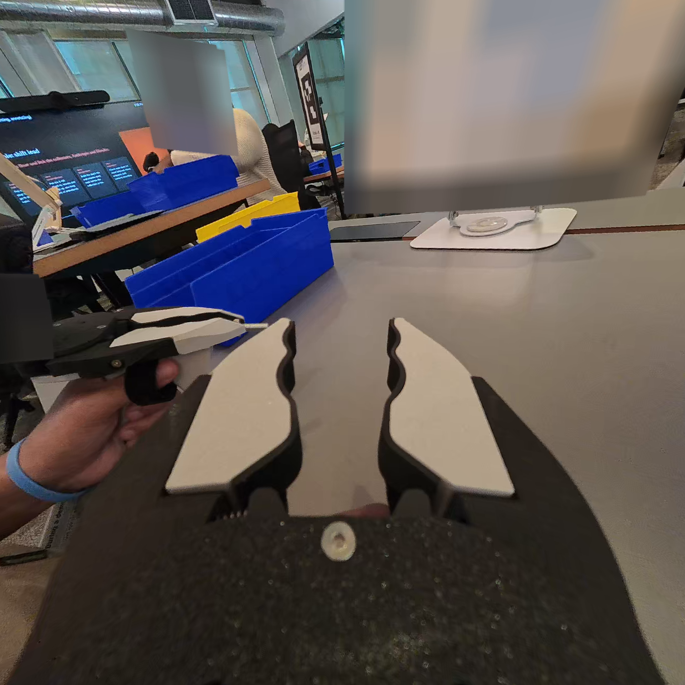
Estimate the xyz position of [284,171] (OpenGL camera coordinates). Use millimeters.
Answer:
(-321, 950, -1593)

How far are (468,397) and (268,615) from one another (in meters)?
0.068

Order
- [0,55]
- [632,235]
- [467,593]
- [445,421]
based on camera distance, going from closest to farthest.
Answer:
[467,593]
[445,421]
[632,235]
[0,55]

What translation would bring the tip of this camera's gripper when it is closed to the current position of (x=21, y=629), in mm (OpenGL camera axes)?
(-209, -197, -44)

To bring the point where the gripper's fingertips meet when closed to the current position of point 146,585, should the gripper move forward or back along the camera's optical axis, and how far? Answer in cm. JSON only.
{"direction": "back", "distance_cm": 10.0}

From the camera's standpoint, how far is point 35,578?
0.704 ft

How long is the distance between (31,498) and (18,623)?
3.10 inches

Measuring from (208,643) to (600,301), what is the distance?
370mm

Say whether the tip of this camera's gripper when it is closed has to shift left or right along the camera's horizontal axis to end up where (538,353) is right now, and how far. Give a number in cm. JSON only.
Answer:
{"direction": "right", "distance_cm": 17.0}

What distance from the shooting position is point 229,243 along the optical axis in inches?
22.89

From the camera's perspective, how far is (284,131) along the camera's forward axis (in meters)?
1.507

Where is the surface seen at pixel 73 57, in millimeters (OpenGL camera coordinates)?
(-3205, 3392, -3422)

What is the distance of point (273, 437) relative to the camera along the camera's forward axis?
7.1 centimetres

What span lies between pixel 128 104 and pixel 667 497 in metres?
4.681

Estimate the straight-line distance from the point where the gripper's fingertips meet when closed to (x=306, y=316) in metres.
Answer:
0.279

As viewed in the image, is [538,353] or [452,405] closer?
[452,405]

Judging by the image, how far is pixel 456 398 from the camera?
0.084 metres

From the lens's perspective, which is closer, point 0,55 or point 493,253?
point 493,253

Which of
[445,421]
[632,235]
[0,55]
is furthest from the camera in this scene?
[0,55]

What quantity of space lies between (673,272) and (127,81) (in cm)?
584.0

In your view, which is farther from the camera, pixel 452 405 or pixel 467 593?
pixel 452 405

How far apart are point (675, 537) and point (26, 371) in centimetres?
37.6

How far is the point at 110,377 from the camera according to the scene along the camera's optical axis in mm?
218

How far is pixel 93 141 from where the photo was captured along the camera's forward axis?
2947 millimetres

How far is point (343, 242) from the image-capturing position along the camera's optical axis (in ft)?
2.168

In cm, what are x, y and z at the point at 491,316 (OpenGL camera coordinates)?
(15.8, 2.7, -30.3)

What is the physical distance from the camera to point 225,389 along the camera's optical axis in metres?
0.086
